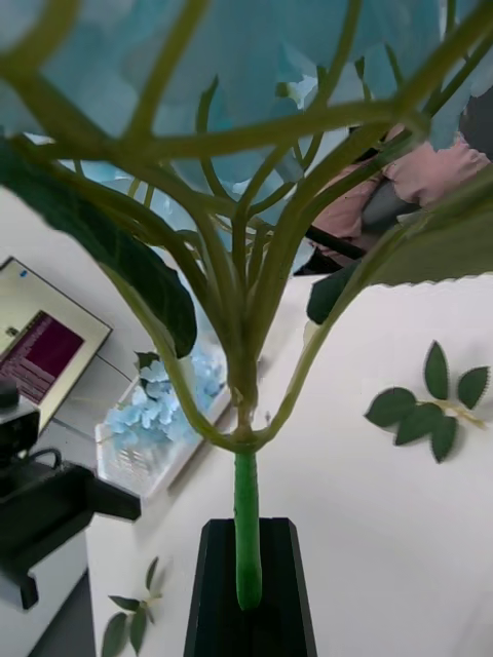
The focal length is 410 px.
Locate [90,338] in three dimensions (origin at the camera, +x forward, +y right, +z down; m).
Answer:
(2.201, -0.821, 0.046)

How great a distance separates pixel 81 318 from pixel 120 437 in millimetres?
1488

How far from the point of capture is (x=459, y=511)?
0.336 meters

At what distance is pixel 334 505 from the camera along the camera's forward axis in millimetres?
438

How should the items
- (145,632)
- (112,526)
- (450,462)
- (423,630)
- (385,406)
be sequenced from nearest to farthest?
(423,630) < (450,462) < (385,406) < (145,632) < (112,526)

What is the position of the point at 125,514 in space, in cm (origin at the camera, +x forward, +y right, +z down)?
(35.6, -10.2, 16.4)

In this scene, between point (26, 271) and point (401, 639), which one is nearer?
point (401, 639)

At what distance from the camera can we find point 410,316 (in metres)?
0.525

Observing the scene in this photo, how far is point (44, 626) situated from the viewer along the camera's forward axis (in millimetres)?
2178

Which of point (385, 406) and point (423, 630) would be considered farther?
point (385, 406)

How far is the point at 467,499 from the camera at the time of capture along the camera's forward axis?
337 mm

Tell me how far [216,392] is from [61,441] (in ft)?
5.895

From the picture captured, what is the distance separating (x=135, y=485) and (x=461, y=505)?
53.9 cm

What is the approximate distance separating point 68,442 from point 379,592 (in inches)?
86.57

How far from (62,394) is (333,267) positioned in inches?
62.98

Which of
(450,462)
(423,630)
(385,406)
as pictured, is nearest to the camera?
(423,630)

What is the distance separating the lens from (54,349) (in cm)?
208.9

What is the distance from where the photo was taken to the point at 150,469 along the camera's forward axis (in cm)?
80.4

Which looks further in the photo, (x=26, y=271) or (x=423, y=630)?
(x=26, y=271)

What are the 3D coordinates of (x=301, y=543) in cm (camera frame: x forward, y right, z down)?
(44.2, 6.6, 23.6)

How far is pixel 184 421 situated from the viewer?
677 mm

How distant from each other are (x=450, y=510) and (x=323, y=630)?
0.160 meters

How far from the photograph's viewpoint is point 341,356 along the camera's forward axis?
0.588 metres
